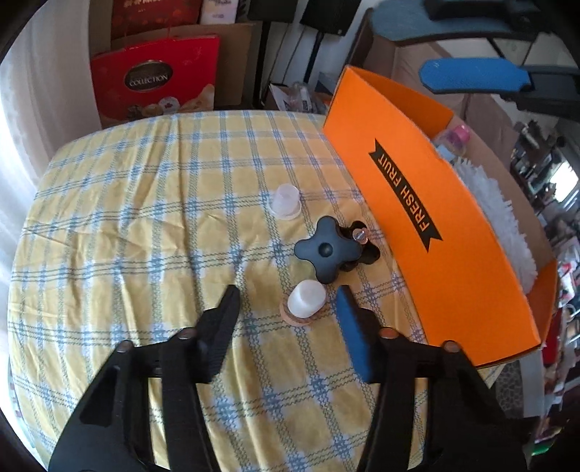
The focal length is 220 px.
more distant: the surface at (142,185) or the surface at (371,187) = surface at (371,187)
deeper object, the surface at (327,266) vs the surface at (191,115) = surface at (191,115)
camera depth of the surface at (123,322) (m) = 0.101
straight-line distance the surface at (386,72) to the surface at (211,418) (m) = 1.015
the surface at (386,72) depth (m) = 0.625
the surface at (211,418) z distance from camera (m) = 0.085
